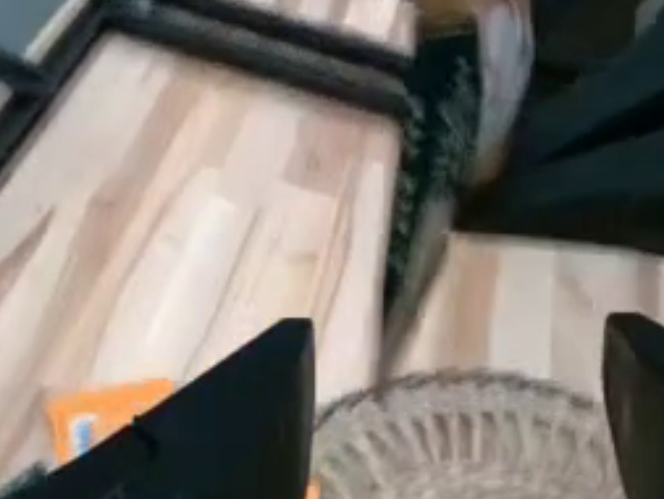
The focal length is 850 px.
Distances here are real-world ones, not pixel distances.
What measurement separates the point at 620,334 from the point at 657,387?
0.014 metres

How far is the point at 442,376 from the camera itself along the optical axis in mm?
556

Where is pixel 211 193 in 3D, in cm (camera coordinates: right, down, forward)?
(-8.7, -4.2, 62.6)

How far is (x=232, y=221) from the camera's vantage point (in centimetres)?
61.3

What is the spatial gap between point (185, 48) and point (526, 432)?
1.370 feet

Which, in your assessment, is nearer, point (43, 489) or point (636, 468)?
point (43, 489)

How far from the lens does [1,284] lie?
54.3 centimetres

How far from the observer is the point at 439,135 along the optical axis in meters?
0.141

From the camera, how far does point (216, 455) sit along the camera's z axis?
0.233 feet

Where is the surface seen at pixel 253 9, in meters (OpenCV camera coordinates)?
(-0.069, -0.214, 0.754)

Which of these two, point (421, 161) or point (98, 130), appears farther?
point (98, 130)

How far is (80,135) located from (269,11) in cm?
21.7

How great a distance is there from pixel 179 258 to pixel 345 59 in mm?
263

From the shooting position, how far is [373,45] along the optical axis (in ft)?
2.484

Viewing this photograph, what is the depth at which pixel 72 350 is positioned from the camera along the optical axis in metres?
0.523

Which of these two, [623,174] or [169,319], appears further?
[169,319]

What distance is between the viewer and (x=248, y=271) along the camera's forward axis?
58.6cm

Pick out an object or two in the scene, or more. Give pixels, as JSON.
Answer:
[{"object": "orange sachet", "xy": [111, 426]}]
